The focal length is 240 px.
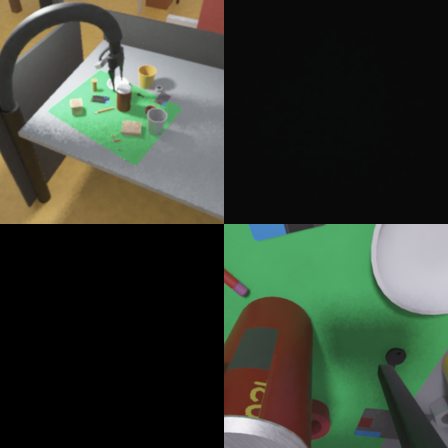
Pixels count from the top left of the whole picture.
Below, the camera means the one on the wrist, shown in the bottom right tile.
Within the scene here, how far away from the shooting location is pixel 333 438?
0.31m

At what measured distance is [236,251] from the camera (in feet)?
0.55

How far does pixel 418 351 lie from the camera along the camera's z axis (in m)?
0.24

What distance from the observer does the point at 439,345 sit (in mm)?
234

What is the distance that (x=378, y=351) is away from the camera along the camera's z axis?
233 mm

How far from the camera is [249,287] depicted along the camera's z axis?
0.18m

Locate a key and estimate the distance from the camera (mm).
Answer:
(395, 356), 234 mm

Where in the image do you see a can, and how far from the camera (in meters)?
(258, 389), 0.107 meters

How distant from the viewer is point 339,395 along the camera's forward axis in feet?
0.87

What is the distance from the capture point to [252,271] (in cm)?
17.8

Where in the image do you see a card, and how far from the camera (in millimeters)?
[377,424], 300 millimeters
